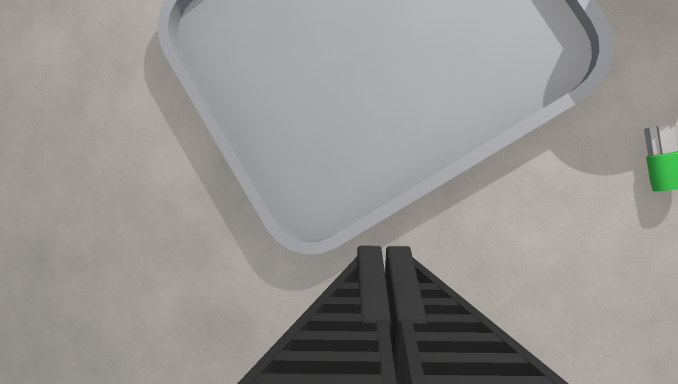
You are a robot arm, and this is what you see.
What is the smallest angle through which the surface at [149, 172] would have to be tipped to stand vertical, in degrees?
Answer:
90 degrees
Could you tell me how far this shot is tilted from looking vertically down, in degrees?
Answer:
12 degrees
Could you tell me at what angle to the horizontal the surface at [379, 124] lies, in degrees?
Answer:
0 degrees
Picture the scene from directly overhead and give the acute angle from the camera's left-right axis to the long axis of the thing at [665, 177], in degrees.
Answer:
81 degrees
